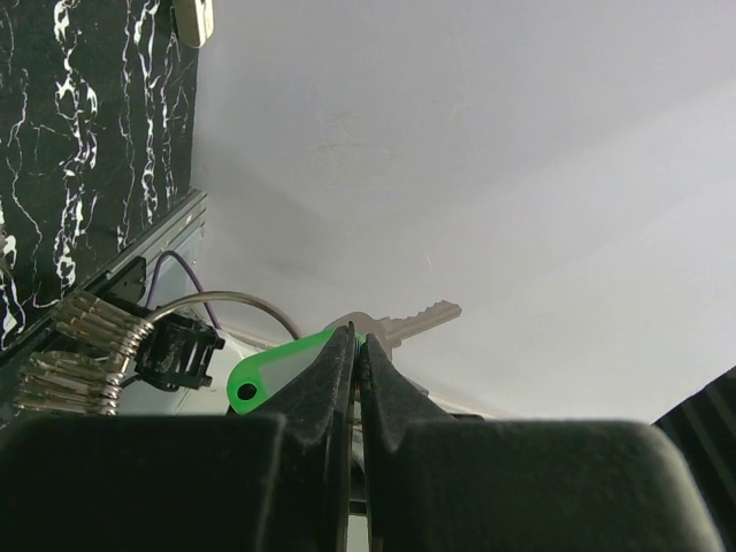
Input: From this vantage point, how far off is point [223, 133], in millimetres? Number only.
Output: 672
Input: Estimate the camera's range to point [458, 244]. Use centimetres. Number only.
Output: 71.6
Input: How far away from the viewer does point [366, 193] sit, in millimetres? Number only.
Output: 693
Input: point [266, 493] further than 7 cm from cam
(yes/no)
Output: no
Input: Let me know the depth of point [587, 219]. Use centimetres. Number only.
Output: 65.3
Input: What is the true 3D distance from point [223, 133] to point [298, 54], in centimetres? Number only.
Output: 16.7
